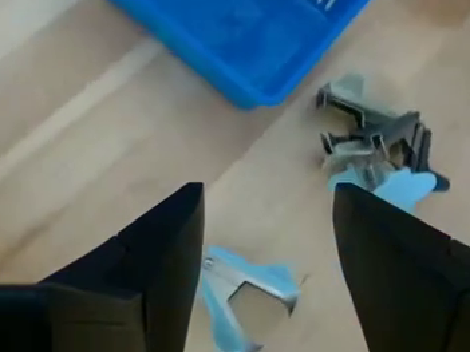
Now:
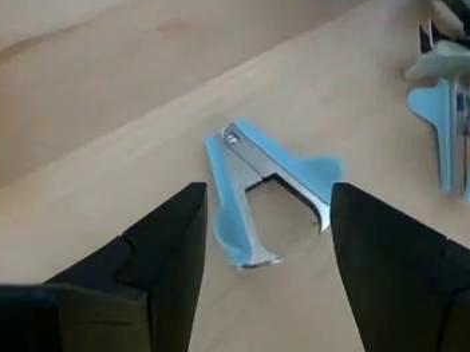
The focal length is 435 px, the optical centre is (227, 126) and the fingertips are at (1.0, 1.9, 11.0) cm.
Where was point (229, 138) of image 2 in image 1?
[204, 266]
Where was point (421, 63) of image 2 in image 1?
[329, 160]
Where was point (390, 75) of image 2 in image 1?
[311, 168]
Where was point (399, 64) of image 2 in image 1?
[316, 154]
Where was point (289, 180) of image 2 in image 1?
[257, 283]
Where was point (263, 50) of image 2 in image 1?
[212, 182]
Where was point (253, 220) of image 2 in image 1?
[239, 323]
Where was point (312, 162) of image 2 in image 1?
[269, 269]
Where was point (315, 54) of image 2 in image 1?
[251, 172]
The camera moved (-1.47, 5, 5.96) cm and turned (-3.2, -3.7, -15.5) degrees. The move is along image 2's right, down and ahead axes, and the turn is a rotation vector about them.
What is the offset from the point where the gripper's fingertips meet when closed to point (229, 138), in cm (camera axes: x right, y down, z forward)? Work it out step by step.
Same point in image 1: (204, 266)
Lens distortion: small
With the camera's turn undone = (204, 266) rotated by (3.2, 3.7, 15.5) degrees = (199, 232)
Disparity in y = 232 - 138 = 94 px
Pixels from centre = 232 - 126 = 106 px
Depth = (focal length * move down - pixels from centre * move ahead) / disparity = (435 * 5 - 106 * 5.96) / 94 = (2175 - 631.76) / 94 = 1543.24 / 94 = 16.4 cm
Right of the camera = (x - centre x) * depth / focal length = (229 - 227) * 16.4 / 435 = 0.1 cm
Down from the camera = (y - centre y) * depth / focal length = (138 - 126) * 16.4 / 435 = 0.5 cm
Offset = (right, down, depth) - fingertips = (0.1, 0.5, 16.4) - (1.0, 1.9, 11.0) = (-0.9, -1.4, 5.4) cm
Is that point where the fingertips would close? no
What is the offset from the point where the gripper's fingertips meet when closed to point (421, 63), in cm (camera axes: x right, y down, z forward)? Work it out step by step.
Same point in image 1: (329, 160)
Lens distortion: small
With the camera's turn undone = (329, 160) rotated by (3.2, 3.7, 15.5) degrees = (348, 166)
Disparity in y = 166 - 63 = 103 px
Pixels from centre = 166 - 126 = 40 px
Depth = (focal length * move down - pixels from centre * move ahead) / disparity = (435 * 5 - 40 * 5.96) / 103 = (2175 - 238.4) / 103 = 1936.6 / 103 = 18.8 cm
Right of the camera = (x - centre x) * depth / focal length = (421 - 227) * 18.8 / 435 = 8.4 cm
Down from the camera = (y - centre y) * depth / focal length = (63 - 126) * 18.8 / 435 = -2.7 cm
Offset = (right, down, depth) - fingertips = (8.4, -2.7, 18.8) - (1.0, 1.9, 11.0) = (7.4, -4.6, 7.8) cm
Is that point where the fingertips would close? no
